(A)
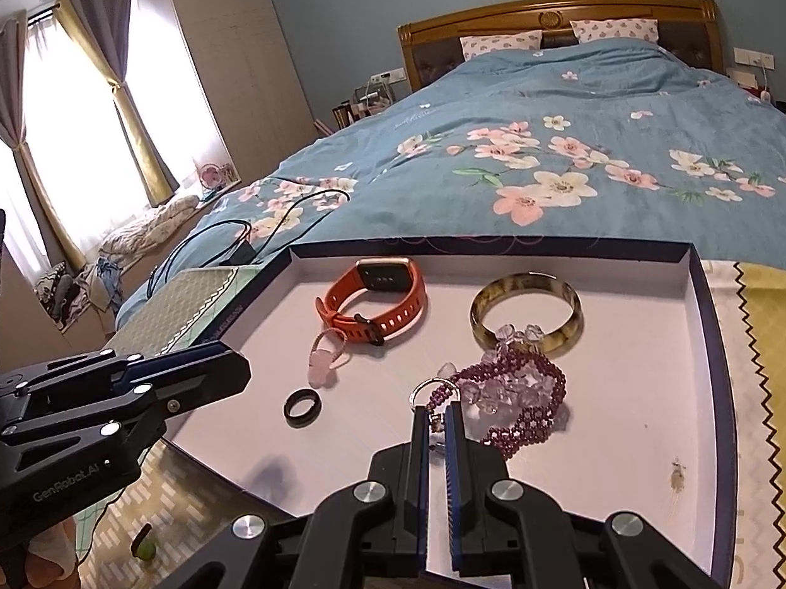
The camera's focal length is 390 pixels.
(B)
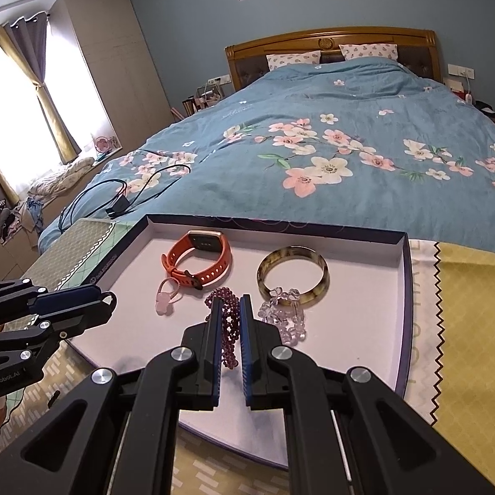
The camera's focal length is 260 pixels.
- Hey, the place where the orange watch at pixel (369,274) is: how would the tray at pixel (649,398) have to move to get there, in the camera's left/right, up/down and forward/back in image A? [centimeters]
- left: 14.0 cm, up: 6.7 cm, forward: 10.4 cm
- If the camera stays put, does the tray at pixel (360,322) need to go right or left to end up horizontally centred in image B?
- left
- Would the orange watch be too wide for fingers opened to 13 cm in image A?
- no
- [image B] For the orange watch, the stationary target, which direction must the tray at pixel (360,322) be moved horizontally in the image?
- left
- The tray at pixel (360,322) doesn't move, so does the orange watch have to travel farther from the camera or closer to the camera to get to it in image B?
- closer
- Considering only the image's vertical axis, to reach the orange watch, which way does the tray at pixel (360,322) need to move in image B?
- up
